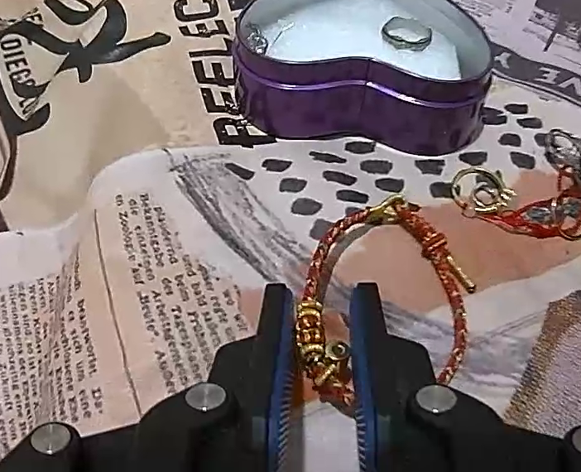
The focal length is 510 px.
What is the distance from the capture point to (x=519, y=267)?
6.10 inches

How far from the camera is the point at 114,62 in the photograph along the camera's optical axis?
0.683 ft

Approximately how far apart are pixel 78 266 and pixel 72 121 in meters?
0.075

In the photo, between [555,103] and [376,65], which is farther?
[555,103]

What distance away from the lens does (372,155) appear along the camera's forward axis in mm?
188

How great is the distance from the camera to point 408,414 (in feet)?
0.264

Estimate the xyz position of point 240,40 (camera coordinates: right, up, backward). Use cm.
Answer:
(-1.9, 7.0, -17.5)

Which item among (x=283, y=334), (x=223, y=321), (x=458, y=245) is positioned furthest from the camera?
(x=458, y=245)

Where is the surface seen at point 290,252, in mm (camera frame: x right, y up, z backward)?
(0, -5, -156)

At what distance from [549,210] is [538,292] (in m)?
0.040

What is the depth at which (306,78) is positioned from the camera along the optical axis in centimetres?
17.1

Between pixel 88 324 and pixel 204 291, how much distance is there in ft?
0.117

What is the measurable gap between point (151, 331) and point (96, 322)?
0.017 m

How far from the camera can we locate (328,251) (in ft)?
0.502

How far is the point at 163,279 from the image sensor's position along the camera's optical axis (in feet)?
0.478

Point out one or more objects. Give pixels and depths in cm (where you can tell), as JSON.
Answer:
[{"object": "plain silver ring", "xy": [406, 31]}, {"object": "purple heart-shaped tin", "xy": [367, 112], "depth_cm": 18.1}]

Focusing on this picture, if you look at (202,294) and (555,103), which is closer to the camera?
(202,294)

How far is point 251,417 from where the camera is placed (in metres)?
0.083
